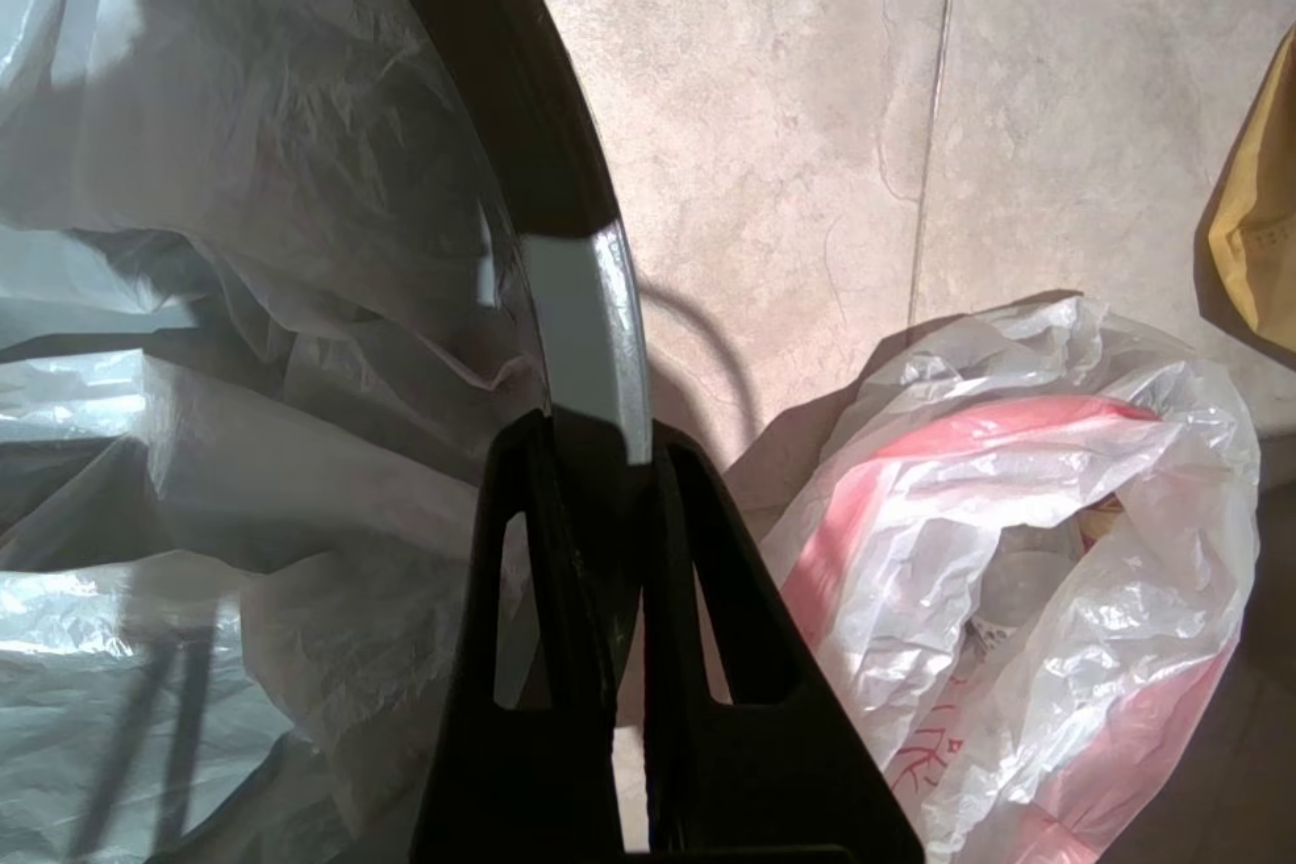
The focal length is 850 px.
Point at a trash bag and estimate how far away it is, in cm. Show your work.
Pixel: (1049, 409)
Edges: (941, 329), (1141, 808)
Size in the image = sqrt((1141 - 941)**2 + (808 - 329)**2) = 519 px
True size ~ 22.8 cm
Distance from the camera = focal length * true size / size in the image = 850 * 22.8 / 519 = 37.3 cm
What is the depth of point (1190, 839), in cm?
66.1
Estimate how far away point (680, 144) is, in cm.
38.2
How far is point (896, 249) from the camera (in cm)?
41.9
